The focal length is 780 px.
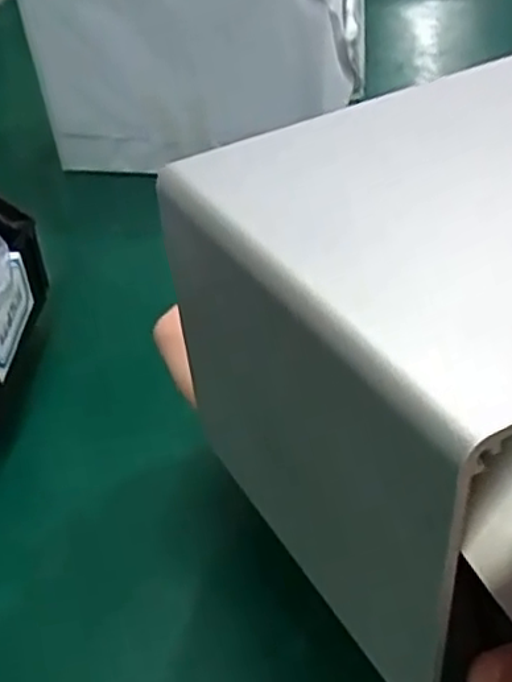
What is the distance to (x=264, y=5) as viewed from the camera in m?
0.396

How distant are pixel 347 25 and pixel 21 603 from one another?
33.4cm

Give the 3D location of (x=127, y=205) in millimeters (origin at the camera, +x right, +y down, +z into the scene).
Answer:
(-74, -77, 456)

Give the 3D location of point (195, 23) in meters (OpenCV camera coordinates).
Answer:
(-0.030, -0.158, 0.408)

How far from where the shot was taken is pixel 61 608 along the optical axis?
0.239m

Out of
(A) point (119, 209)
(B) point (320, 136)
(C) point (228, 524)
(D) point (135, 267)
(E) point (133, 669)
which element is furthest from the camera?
(A) point (119, 209)

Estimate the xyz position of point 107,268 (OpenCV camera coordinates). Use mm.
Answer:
(-76, -36, 401)

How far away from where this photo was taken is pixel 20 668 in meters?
0.222

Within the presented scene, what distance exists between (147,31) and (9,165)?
12.3 centimetres

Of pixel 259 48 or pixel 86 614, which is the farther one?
pixel 259 48

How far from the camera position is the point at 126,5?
0.413 metres

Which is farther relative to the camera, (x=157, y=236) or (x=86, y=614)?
(x=157, y=236)

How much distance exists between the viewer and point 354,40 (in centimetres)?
43.5

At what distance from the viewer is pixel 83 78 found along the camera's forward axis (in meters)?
0.439

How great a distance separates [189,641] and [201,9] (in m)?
0.309

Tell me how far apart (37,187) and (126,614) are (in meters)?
0.300

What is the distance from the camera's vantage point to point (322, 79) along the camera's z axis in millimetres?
437

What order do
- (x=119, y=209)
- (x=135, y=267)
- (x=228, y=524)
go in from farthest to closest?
(x=119, y=209), (x=135, y=267), (x=228, y=524)

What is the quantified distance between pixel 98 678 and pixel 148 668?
1.5cm

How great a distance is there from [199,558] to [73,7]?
0.994ft

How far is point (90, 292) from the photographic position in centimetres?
38.1

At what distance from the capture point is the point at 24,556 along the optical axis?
0.256m

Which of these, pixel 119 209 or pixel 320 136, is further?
pixel 119 209
